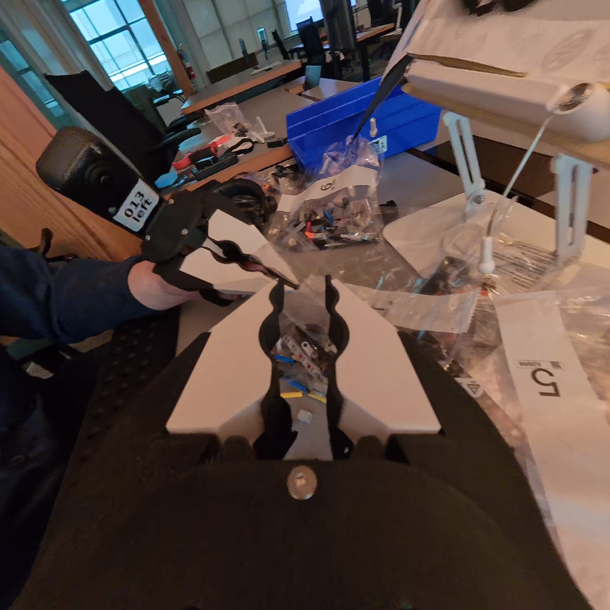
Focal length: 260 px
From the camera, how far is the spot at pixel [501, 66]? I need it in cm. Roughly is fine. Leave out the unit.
17
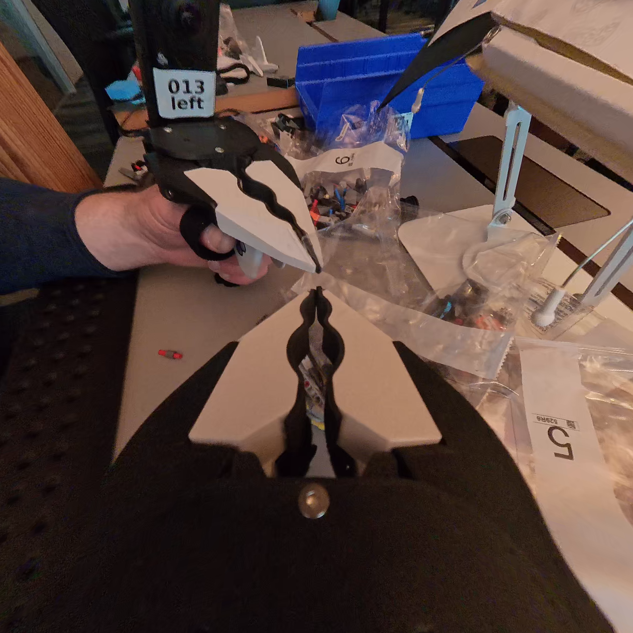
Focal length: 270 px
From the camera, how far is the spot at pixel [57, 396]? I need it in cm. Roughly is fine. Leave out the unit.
22
